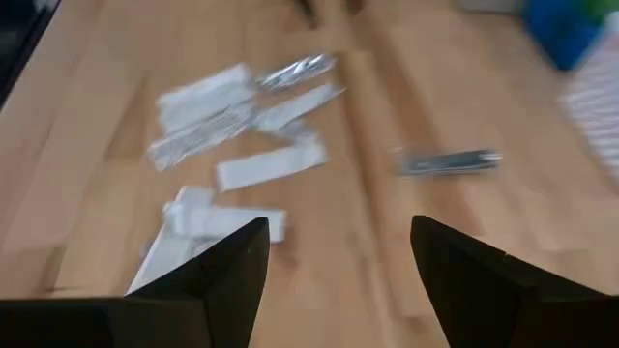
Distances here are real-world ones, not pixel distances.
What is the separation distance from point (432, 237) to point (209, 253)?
0.200 ft

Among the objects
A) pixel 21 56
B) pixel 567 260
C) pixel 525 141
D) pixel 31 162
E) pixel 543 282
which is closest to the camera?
pixel 543 282

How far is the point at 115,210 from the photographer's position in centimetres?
23.8

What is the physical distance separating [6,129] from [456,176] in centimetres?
39.6

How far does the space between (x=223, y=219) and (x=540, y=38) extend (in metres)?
0.415

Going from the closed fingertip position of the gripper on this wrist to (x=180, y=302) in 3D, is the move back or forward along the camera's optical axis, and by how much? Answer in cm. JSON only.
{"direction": "back", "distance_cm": 5.9}

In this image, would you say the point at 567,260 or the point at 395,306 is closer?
the point at 395,306

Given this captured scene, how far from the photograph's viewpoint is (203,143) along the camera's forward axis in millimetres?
274

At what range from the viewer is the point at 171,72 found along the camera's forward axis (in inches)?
12.65

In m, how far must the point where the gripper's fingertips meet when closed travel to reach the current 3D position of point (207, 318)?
0.060

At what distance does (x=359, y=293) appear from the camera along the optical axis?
21.5 cm

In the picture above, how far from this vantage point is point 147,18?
370mm

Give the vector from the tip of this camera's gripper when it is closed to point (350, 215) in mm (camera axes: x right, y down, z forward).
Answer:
(17, 13, 137)

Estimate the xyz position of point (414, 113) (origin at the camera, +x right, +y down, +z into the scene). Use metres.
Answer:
(0.098, -0.059, 0.309)

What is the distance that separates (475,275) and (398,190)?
19.1 centimetres

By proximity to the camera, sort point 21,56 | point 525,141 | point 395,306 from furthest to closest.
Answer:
point 21,56
point 525,141
point 395,306

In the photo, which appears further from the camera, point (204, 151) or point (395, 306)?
point (204, 151)

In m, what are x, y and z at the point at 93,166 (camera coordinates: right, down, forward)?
(-0.183, -0.006, 0.257)

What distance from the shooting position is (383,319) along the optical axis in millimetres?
206

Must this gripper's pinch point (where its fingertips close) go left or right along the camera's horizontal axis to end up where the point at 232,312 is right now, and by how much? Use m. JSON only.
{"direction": "left", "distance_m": 0.029}

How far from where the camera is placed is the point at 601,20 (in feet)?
1.009

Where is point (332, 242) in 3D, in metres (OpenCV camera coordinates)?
(0.013, 0.050, 0.234)

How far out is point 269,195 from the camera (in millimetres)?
251

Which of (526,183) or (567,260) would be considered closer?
(567,260)

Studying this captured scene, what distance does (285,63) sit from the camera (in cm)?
33.9

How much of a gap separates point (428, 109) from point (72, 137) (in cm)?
33.0

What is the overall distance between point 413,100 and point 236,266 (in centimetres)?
29.0
